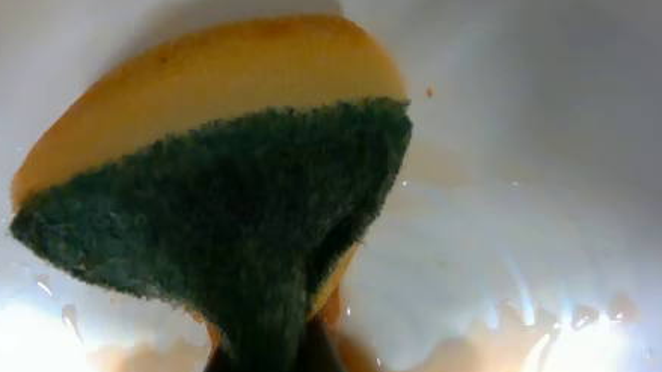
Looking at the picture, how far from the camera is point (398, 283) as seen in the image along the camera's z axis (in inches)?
3.59

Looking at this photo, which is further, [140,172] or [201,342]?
[201,342]

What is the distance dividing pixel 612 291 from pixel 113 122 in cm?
8.2

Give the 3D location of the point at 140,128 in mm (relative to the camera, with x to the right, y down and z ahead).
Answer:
(-28, -8, 68)

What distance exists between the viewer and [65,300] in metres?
0.08

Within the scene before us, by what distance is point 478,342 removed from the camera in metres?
0.09

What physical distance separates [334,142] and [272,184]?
1.1cm

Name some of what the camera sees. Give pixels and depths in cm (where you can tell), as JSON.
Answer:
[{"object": "orange-brown sauce film", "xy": [460, 371]}, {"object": "yellow sponge", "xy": [235, 173], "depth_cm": 6.7}]

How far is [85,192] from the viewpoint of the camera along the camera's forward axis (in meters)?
0.07

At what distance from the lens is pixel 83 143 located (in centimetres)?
6.8

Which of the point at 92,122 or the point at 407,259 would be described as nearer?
the point at 92,122

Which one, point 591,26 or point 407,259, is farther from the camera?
point 407,259

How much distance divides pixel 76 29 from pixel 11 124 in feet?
0.06

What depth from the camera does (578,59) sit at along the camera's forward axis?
0.07 metres

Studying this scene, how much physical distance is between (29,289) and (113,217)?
0.092ft

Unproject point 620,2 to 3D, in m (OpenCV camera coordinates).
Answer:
(0.036, -0.023, 0.064)

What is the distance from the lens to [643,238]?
80mm

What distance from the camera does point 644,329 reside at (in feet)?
0.28
